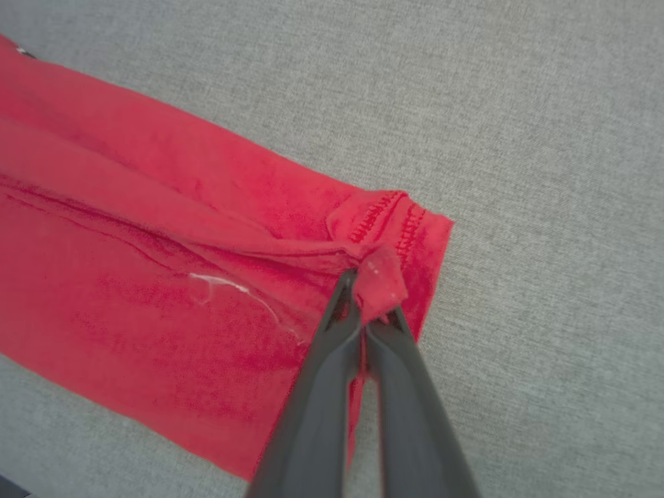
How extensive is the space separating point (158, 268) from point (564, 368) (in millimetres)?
172

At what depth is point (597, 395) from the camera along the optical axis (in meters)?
0.127

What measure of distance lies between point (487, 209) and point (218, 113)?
132mm

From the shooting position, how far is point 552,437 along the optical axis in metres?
0.127

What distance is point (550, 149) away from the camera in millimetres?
143

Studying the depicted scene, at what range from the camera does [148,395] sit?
14.5 cm

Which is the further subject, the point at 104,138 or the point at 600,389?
the point at 104,138

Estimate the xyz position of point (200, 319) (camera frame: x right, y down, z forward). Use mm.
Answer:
(-55, 30, 145)

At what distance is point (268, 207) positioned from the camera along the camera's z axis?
14.7cm

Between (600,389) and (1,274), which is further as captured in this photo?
(1,274)

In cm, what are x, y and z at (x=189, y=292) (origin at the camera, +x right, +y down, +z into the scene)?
(-6.0, 1.8, 14.7)

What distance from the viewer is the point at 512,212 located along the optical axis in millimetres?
140

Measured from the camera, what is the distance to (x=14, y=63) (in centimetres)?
17.5

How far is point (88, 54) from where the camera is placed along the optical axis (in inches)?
7.19

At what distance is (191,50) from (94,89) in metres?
0.050

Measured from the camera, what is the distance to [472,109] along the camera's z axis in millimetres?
149

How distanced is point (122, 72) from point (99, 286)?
110 millimetres

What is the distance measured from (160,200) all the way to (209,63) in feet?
0.257

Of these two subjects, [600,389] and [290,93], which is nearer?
[600,389]

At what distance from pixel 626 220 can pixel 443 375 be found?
0.332ft

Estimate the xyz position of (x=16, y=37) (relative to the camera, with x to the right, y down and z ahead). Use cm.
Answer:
(-18.3, -12.2, 19.4)
